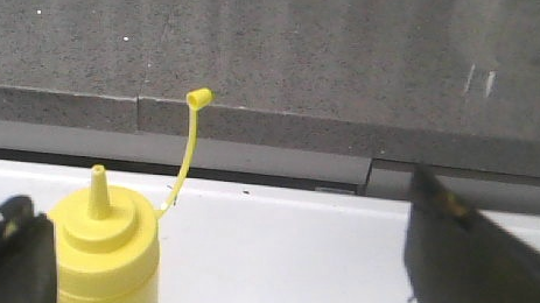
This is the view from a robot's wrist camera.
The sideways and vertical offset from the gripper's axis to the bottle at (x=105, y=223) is 6 cm left and 10 cm down.
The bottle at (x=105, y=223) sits 19 cm from the gripper's fingertips.
